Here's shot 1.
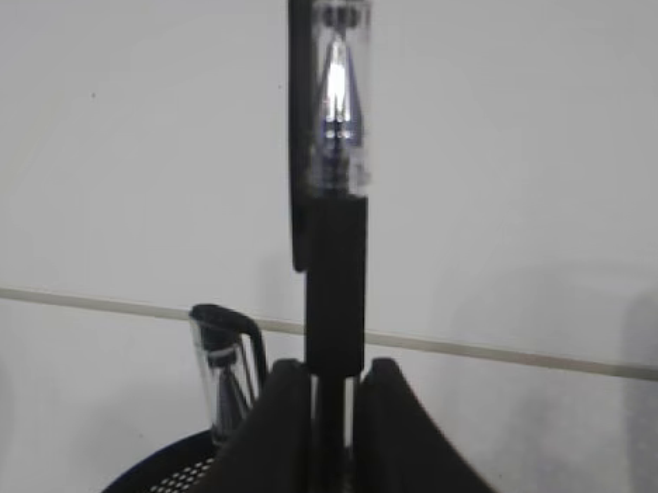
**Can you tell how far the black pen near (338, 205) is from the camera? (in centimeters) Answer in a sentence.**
Its depth is about 10.6 cm.

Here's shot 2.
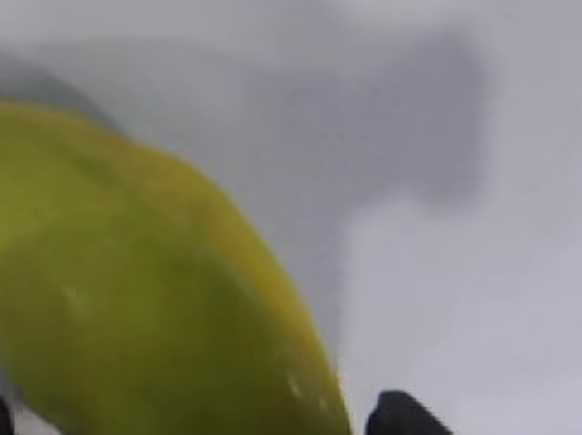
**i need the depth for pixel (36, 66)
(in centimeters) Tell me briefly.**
11.1 cm from the camera.

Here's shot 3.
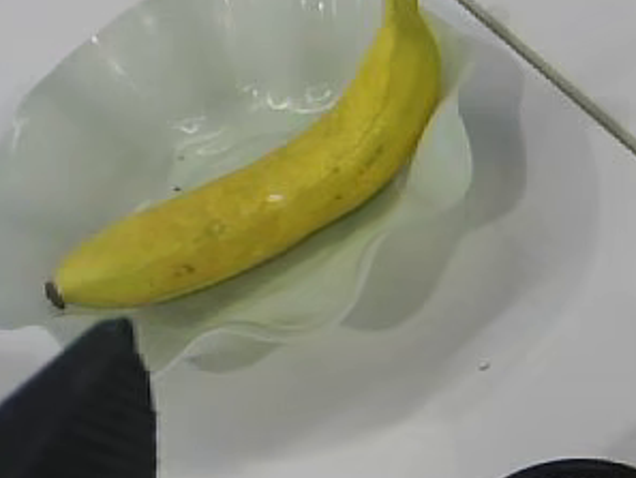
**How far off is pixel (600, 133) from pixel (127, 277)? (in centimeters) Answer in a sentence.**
It's about 21.6 cm.

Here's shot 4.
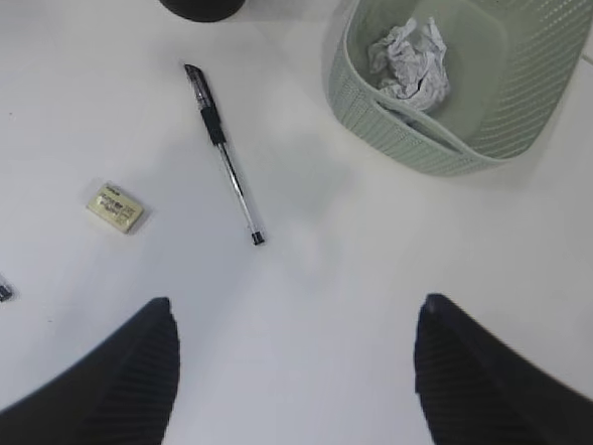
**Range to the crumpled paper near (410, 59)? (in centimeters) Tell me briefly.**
Roughly 38.1 cm.

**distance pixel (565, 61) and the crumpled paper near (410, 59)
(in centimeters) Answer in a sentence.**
The distance is about 11.2 cm.

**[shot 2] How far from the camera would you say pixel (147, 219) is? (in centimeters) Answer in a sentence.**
Pixel (147, 219) sits about 9.3 cm away.

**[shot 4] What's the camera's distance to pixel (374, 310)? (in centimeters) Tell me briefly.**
Approximately 37.7 cm.

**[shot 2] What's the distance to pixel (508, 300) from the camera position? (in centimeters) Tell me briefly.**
14.4 cm or so.

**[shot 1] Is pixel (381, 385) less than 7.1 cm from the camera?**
nope

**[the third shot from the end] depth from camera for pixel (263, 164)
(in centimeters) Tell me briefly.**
About 12.5 cm.

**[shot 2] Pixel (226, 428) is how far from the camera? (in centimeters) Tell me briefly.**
Roughly 9.3 cm from the viewpoint.

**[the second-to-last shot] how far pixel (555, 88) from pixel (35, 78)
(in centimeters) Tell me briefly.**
29.7 cm

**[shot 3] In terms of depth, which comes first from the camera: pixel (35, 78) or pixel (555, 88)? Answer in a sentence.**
That would be pixel (555, 88).

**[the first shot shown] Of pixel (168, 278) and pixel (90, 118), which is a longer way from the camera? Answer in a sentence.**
Pixel (90, 118) is deeper.

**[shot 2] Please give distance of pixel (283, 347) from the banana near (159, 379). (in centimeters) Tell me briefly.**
Roughly 1.4 cm.

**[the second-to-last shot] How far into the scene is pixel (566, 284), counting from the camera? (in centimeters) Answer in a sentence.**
Pixel (566, 284) sits about 42.9 cm away.

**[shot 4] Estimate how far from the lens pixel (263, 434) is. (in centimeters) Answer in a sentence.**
The camera is 34.6 cm from pixel (263, 434).

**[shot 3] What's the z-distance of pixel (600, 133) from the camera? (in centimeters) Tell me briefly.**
Looks like 46.8 cm.

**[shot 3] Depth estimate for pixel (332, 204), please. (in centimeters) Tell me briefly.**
46.4 cm, roughly.

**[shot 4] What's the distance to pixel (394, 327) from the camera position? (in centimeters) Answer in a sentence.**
That's 37.7 cm.

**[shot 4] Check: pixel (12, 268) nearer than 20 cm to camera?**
nope

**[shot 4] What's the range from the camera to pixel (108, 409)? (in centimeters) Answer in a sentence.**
It's about 8.0 cm away.

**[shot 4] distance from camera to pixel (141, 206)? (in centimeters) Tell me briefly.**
Close to 34.9 cm.

